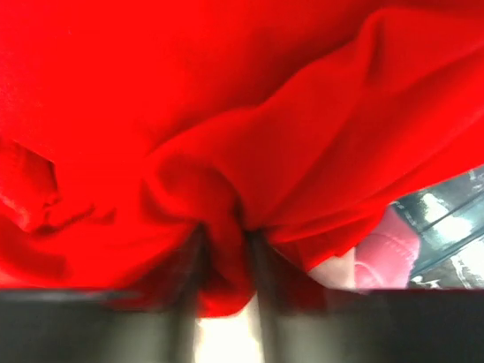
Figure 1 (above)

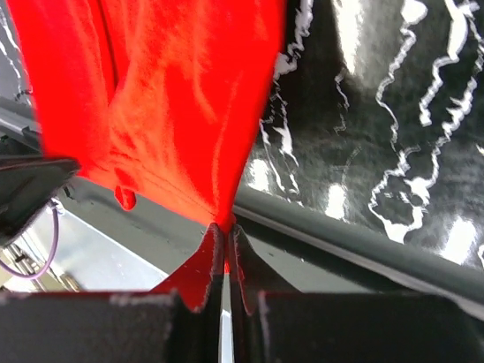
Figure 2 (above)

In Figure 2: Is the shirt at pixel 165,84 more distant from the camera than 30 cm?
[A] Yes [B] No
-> B
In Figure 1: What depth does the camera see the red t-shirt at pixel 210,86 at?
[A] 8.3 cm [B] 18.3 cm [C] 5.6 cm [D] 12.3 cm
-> D
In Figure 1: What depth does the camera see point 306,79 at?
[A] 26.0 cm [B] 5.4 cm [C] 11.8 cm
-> C
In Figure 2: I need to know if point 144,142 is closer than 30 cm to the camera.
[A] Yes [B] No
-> A
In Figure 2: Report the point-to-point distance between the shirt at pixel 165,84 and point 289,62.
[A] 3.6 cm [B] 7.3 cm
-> B
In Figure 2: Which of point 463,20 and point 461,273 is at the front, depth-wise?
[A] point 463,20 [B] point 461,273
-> A
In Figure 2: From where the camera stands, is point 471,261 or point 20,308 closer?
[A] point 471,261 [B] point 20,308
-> B
